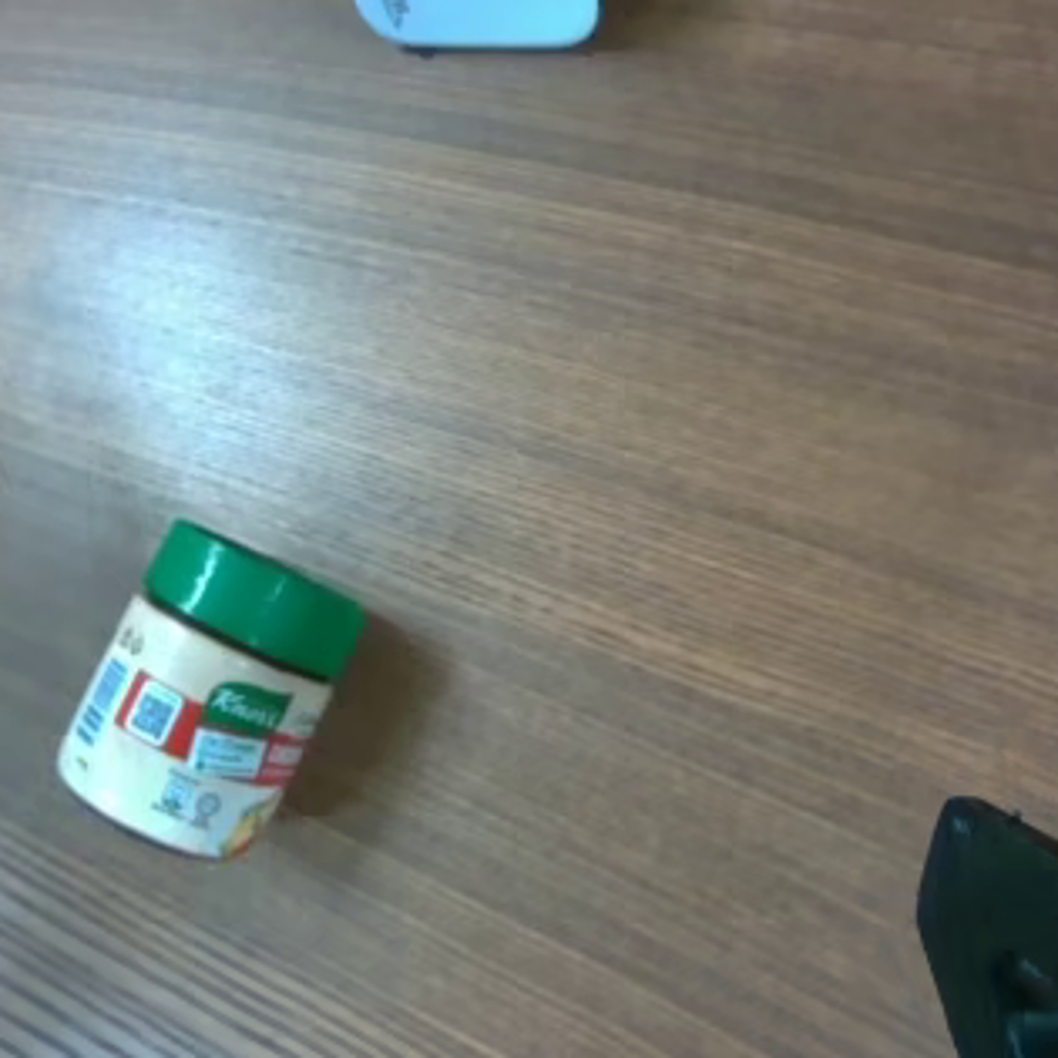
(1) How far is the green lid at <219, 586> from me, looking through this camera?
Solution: 302 millimetres from the camera.
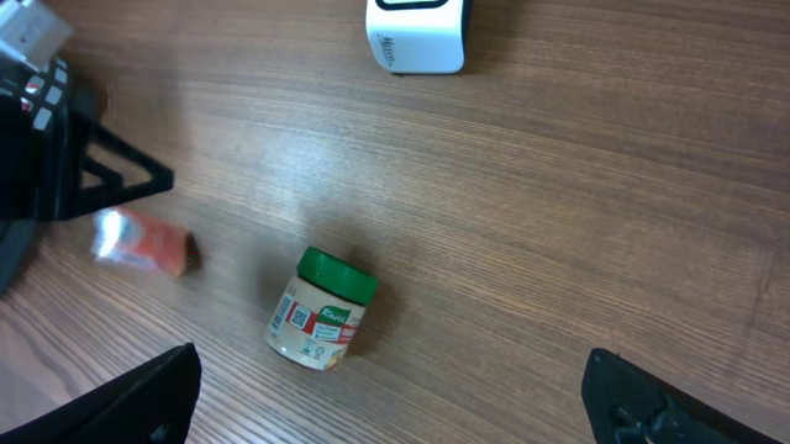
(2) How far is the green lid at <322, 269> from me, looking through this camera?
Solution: 303 millimetres from the camera.
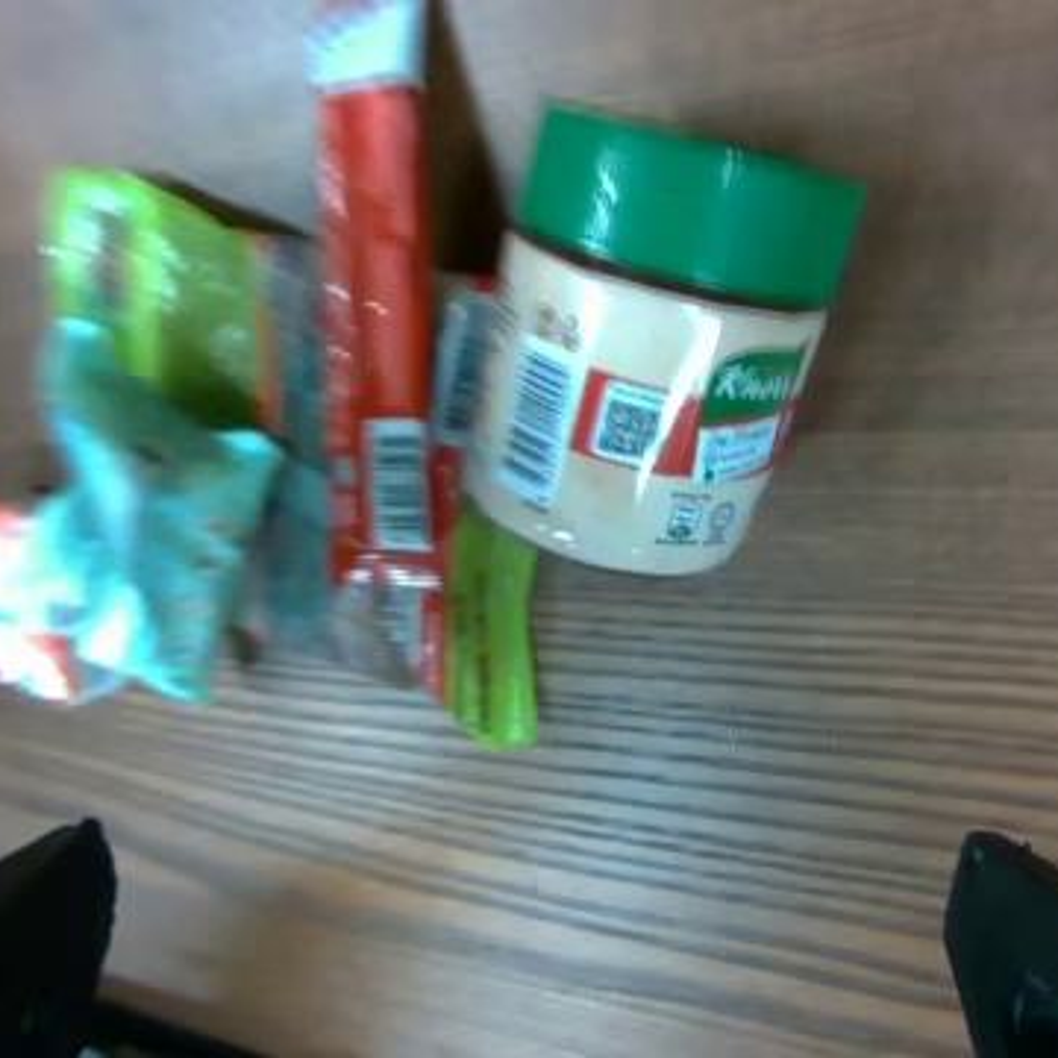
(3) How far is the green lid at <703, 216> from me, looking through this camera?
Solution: 164 millimetres from the camera.
